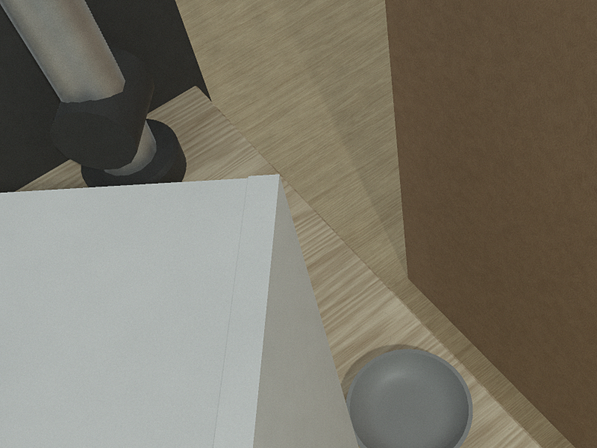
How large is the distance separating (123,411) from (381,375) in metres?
0.360

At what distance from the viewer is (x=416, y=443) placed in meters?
0.521

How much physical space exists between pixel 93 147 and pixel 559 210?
52.6 cm

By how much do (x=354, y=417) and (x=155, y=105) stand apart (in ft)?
1.358

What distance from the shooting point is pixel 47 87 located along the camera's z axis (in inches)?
27.10

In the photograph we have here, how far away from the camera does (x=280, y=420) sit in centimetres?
23.9

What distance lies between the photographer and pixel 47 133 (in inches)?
28.36

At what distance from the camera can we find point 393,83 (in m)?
1.015

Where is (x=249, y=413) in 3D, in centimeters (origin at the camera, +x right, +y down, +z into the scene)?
(-1.4, 5.4, 20.6)

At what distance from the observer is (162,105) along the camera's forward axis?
78.1 centimetres

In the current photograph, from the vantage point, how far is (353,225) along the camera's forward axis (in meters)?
1.538

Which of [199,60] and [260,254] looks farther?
[199,60]

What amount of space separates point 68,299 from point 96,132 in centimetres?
40.0

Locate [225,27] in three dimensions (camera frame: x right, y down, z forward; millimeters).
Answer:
(-201, -544, 2002)

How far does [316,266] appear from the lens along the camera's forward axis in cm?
62.8

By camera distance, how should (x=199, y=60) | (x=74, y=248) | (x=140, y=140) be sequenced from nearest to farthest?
(x=74, y=248), (x=140, y=140), (x=199, y=60)

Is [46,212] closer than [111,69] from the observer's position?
Yes
